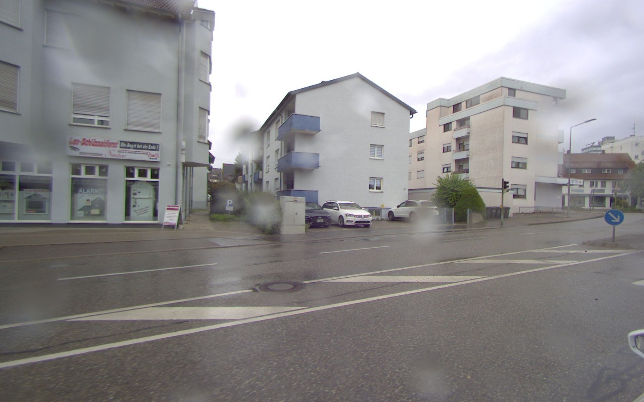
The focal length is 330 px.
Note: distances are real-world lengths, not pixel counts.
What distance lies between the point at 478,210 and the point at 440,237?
12.9 metres

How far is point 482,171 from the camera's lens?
39591mm

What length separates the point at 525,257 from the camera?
350 inches

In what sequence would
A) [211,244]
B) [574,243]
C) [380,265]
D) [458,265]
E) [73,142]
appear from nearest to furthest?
[458,265], [211,244], [574,243], [73,142], [380,265]

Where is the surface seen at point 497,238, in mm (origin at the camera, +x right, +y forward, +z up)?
(6873, 13135, -1333)

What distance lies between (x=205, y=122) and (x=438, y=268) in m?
14.5

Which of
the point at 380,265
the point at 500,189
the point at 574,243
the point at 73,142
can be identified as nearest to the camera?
the point at 574,243

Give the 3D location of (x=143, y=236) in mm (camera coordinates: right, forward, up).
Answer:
(-6468, 11781, -1135)

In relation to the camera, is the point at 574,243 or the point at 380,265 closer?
the point at 574,243

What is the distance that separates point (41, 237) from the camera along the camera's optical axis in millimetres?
10569

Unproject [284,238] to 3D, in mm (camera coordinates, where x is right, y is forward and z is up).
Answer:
(-1677, 14031, -1422)

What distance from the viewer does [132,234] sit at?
1210 centimetres

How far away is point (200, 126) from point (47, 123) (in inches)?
242

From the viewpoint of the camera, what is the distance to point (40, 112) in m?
13.5

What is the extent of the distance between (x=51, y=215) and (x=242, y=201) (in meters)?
13.9

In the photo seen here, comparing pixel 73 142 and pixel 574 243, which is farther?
pixel 73 142

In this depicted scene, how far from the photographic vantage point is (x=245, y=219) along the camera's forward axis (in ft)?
69.1

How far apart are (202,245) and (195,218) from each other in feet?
33.7

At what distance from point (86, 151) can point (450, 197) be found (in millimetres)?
22915

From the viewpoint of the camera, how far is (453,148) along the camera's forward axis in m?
44.2

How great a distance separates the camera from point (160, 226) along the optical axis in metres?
14.6

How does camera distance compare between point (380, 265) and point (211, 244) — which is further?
point (380, 265)

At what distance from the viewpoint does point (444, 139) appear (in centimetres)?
4580
